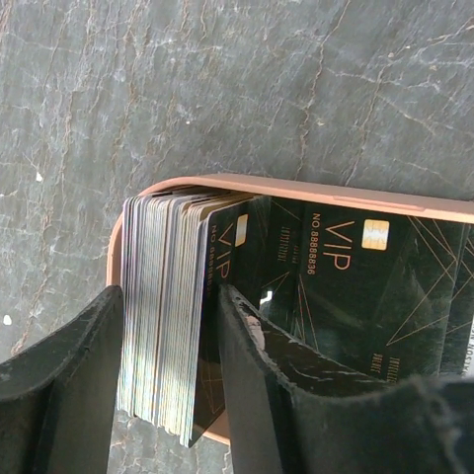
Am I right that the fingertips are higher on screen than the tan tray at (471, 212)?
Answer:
nope
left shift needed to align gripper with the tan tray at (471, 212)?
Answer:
nope
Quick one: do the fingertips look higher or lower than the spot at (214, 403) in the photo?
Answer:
higher
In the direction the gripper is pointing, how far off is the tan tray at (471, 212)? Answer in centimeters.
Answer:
0.9
